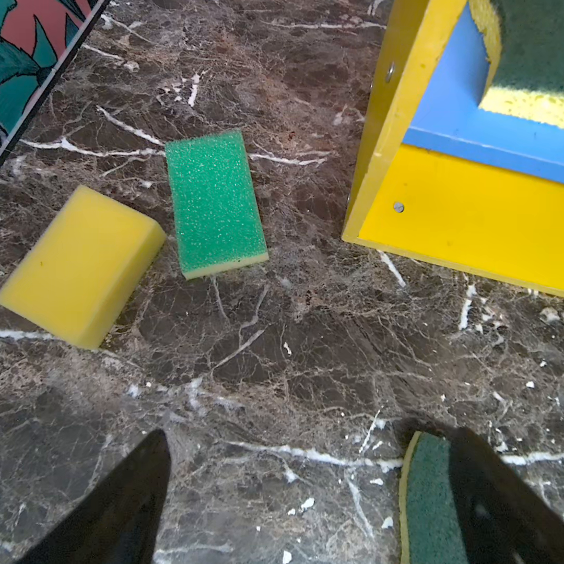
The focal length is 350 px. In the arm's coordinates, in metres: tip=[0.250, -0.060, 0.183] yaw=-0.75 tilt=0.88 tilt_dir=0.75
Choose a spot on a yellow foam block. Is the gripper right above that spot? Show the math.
Yellow foam block: pixel (70, 286)
Spot straight below the gripper: (282, 424)
Offset right in the image ≈ -0.153 m
Offset up in the image ≈ 0.087 m
Image right, in the arm's axes = (cos(yaw), sin(yaw)) = (cos(-0.75), sin(-0.75)) = (0.732, -0.682)
Image up, in the arm's axes = (-sin(yaw), cos(yaw)) = (0.682, 0.732)
Move = offset right × image right + offset up × image up = -0.153 × (0.732, -0.682) + 0.087 × (0.682, 0.732) = (-0.053, 0.168) m
Goal = tip + move = (0.250, -0.060) + (-0.053, 0.168) = (0.197, 0.108) m
Length of the move = √((-0.053)² + 0.168²) = 0.176 m
Lined up (within 0.02 m)? 0.176 ≥ 0.02, so no
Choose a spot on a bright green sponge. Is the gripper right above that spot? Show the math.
Bright green sponge: pixel (217, 219)
Spot straight below the gripper: (282, 424)
Offset right in the image ≈ -0.056 m
Offset up in the image ≈ 0.143 m
Image right, in the arm's axes = (cos(yaw), sin(yaw)) = (cos(-0.75), sin(-0.75)) = (0.732, -0.682)
Image up, in the arm's axes = (-sin(yaw), cos(yaw)) = (0.682, 0.732)
Move = offset right × image right + offset up × image up = -0.056 × (0.732, -0.682) + 0.143 × (0.682, 0.732) = (0.057, 0.143) m
Goal = tip + move = (0.250, -0.060) + (0.057, 0.143) = (0.307, 0.083) m
Length of the move = √(0.057² + 0.143²) = 0.154 m
Lined up (within 0.02 m)? 0.154 ≥ 0.02, so no
